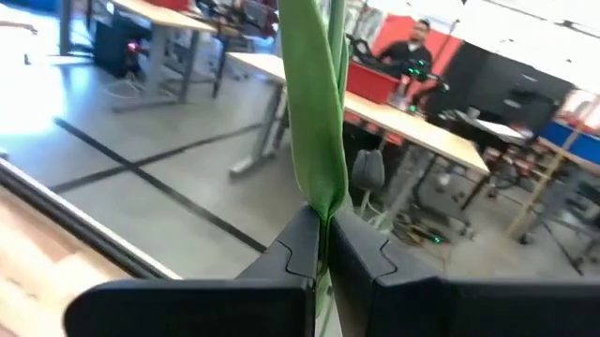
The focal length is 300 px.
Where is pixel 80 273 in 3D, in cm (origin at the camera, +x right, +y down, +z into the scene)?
(-30.9, 15.4, 42.7)

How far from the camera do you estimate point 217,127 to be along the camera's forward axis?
3171 millimetres

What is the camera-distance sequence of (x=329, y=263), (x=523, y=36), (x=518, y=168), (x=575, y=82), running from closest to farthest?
(x=329, y=263) → (x=575, y=82) → (x=518, y=168) → (x=523, y=36)

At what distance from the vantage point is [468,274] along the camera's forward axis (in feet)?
7.490

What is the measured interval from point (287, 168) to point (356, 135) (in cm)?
80.7

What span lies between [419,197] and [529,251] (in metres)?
1.223

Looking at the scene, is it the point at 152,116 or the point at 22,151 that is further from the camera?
the point at 152,116

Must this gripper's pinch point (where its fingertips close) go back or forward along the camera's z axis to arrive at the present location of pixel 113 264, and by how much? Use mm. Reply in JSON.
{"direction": "forward", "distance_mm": 348}

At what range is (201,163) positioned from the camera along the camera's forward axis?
8.071 feet

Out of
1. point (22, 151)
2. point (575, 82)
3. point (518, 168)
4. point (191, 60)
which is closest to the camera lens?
point (22, 151)

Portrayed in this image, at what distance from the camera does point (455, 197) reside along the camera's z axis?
10.702 ft

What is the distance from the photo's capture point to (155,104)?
3175 mm

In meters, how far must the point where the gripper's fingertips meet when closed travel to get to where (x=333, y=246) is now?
0.021

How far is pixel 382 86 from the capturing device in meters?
2.349

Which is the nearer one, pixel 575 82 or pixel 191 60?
pixel 575 82

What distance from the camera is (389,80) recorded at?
231.5 centimetres

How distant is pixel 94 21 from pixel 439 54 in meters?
3.940

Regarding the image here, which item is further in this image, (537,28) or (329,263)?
(537,28)

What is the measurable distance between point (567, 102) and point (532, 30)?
1613 mm

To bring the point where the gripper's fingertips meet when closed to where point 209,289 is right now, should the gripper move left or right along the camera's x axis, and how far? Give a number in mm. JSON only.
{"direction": "left", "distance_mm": 21}

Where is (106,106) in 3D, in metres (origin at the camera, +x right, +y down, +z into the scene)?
(-1.767, -0.546, 2.787)

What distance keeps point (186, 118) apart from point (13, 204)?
2775 mm

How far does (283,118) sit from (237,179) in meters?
0.769

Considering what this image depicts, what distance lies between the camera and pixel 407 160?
270.3cm

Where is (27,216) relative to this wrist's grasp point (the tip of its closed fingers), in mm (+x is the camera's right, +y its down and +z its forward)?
(-443, 64, 373)

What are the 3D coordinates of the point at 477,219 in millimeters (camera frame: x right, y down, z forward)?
(1916, 578, 3237)

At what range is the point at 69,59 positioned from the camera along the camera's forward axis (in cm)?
325.9
